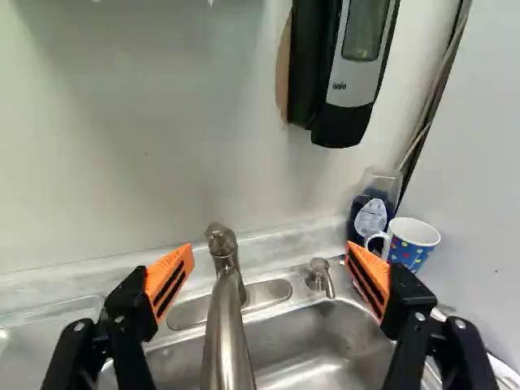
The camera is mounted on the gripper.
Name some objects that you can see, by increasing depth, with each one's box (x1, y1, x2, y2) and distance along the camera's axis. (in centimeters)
- metal faucet: [201, 223, 256, 390], 15.7 cm
- wall soap dispenser: [288, 0, 400, 148], 23.1 cm
- white polka dot mug: [365, 217, 441, 272], 36.0 cm
- blue dish soap bottle: [347, 167, 402, 255], 41.7 cm
- metal faucet: [306, 258, 336, 299], 43.0 cm
- stainless steel sink: [99, 262, 393, 390], 45.0 cm

